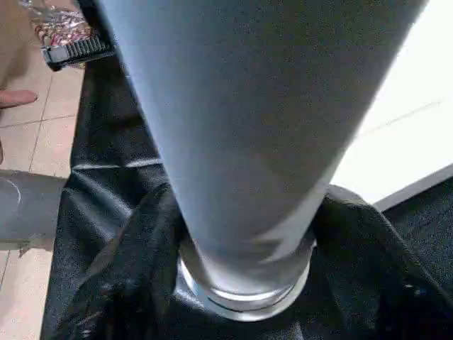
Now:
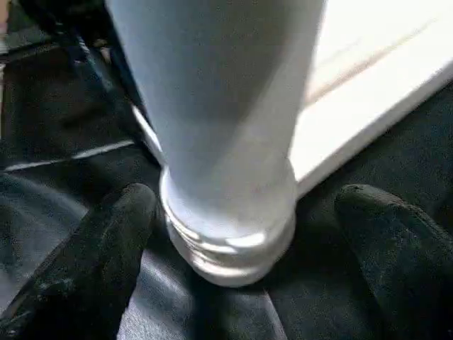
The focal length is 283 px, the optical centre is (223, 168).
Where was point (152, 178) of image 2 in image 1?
hidden
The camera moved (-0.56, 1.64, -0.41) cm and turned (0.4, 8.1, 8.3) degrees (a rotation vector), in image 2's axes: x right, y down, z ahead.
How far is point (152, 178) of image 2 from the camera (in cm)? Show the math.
Match in image 1: hidden, so can't triangulate
Estimated depth ≈ 16.7 cm
